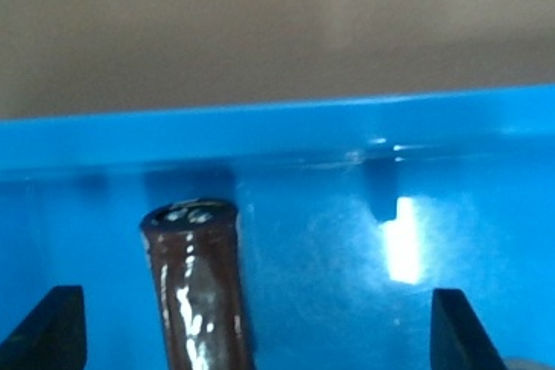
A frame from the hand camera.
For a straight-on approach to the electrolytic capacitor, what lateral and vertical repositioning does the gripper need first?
17 mm to the left, then 0 mm up
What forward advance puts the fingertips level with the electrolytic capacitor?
6 mm
